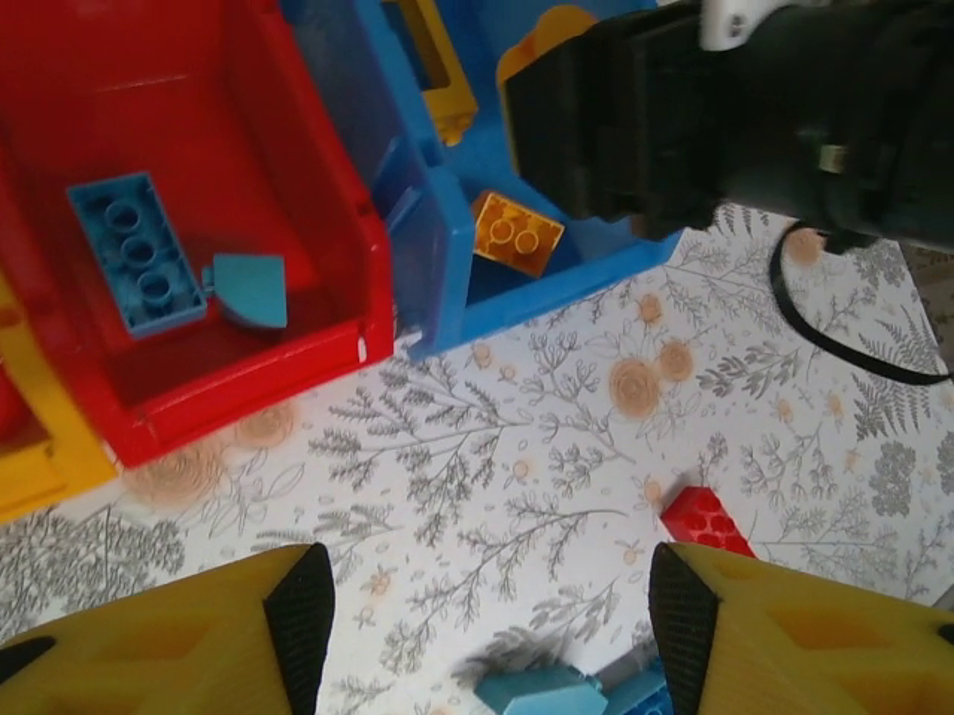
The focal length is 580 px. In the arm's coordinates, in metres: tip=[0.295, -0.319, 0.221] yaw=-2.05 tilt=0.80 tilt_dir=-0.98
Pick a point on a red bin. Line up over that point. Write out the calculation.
Red bin: pixel (239, 391)
Where the gripper would land: (301, 522)
Gap right in the image: about -0.033 m
Gap up in the image: about 0.054 m
Image right, in the arm's axes = (cos(yaw), sin(yaw)) = (cos(-2.05), sin(-2.05)) = (-0.461, -0.887)
Image up, in the arm's axes = (-sin(yaw), cos(yaw)) = (0.887, -0.461)
Move = gap right * image right + gap up * image up = -0.033 * (-0.461, -0.887) + 0.054 * (0.887, -0.461) = (0.063, 0.004) m
Goal = tip + move = (0.295, -0.319) + (0.063, 0.004) = (0.358, -0.315) m
Distance to move = sqrt(0.063^2 + 0.004^2) = 0.063 m
Lined up to begin with (within 0.02 m)? 0.063 >= 0.02, so no
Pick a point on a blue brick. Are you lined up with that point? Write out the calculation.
Blue brick: pixel (134, 250)
Where the gripper would land: (301, 522)
Gap right in the image: about -0.078 m
Gap up in the image: about 0.114 m
Image right, in the arm's axes = (cos(yaw), sin(yaw)) = (cos(-2.05), sin(-2.05)) = (-0.461, -0.887)
Image up, in the arm's axes = (-sin(yaw), cos(yaw)) = (0.887, -0.461)
Move = gap right * image right + gap up * image up = -0.078 * (-0.461, -0.887) + 0.114 * (0.887, -0.461) = (0.137, 0.017) m
Goal = tip + move = (0.295, -0.319) + (0.137, 0.017) = (0.432, -0.302) m
Distance to move = sqrt(0.137^2 + 0.017^2) = 0.138 m
Lined up (within 0.02 m)? 0.138 >= 0.02, so no
